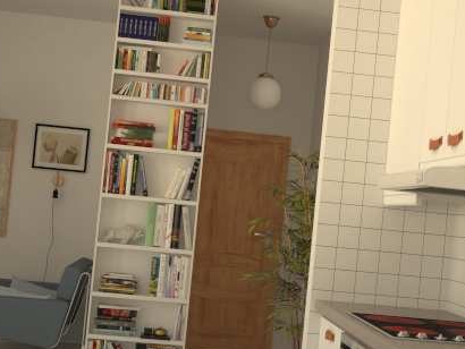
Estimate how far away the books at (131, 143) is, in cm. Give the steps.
Edge pixels: (110, 140), (153, 144)
Physical size ≈ 31.4 cm
Apparent size = √((153 - 110)² + (144 - 140)²) = 43 px
Focal length ≈ 1010 px
Depth = focal length · physical size / apparent size = 1010 · 31.4 / 43 = 737.5 cm
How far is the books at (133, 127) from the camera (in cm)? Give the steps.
Edge pixels: (111, 124), (154, 128)
Physical size ≈ 31.6 cm
Apparent size = √((154 - 111)² + (128 - 124)²) = 43 px
Depth = focal length · physical size / apparent size = 1010 · 31.6 / 43 = 742.2 cm
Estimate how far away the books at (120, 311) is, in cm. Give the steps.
Edge pixels: (97, 311), (137, 312)
Physical size ≈ 29.3 cm
Apparent size = √((137 - 97)² + (312 - 311)²) = 40 px
Depth = focal length · physical size / apparent size = 1010 · 29.3 / 40 = 739.8 cm
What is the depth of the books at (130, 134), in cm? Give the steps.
Edge pixels: (111, 130), (154, 132)
Physical size ≈ 30.9 cm
Apparent size = √((154 - 111)² + (132 - 130)²) = 43 px
Depth = focal length · physical size / apparent size = 1010 · 30.9 / 43 = 725.8 cm
